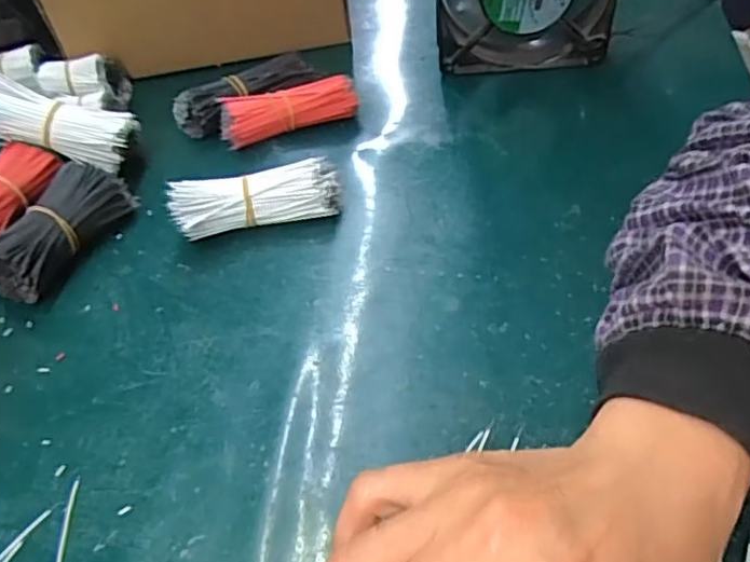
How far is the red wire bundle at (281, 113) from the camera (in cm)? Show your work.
Endpoints: (220, 126), (357, 97)
Actual size ≈ 9.6 cm
Size in the image = √((357 - 220)² + (126 - 97)²) = 140 px
Focal length ≈ 670 px
Distance = focal length × actual size / size in the image = 670 × 9.6 / 140 = 45.9 cm
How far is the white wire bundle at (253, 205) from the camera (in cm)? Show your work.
Endpoints: (169, 214), (340, 185)
Actual size ≈ 10.4 cm
Size in the image = √((340 - 169)² + (214 - 185)²) = 173 px
Distance = focal length × actual size / size in the image = 670 × 10.4 / 173 = 40.3 cm
